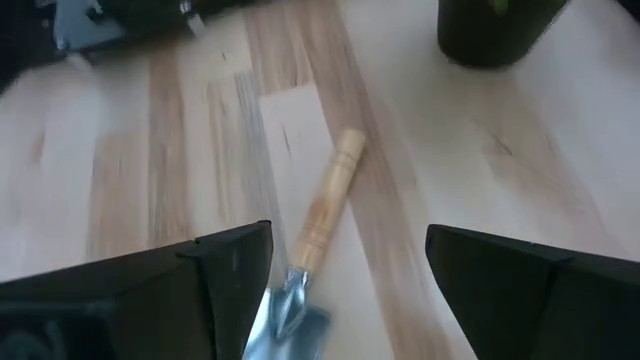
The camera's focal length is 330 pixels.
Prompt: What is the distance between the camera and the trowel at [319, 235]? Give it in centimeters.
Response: 19.4 cm.

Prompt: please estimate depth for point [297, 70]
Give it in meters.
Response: 0.256 m.

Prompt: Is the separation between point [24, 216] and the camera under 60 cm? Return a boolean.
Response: True

